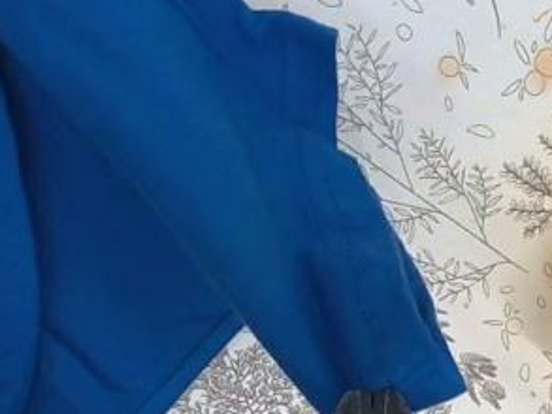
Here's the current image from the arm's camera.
<question>Is it the case that pixel column 178, row 17 is closer to the camera than pixel column 66, row 403?</question>
<answer>yes</answer>
<question>Tell me the distance between the camera and pixel column 27, row 277.</question>
<answer>approx. 28.5 cm</answer>
<question>What's the camera's distance to pixel column 520, row 0?</question>
<answer>approx. 29.7 cm</answer>
<question>Now find how far pixel column 146, row 38 is from pixel column 66, row 403.</question>
<answer>approx. 15.2 cm</answer>
<question>I need the depth offset of pixel column 59, row 309 relative to pixel column 146, row 38, please.</question>
<answer>approx. 6.1 cm</answer>
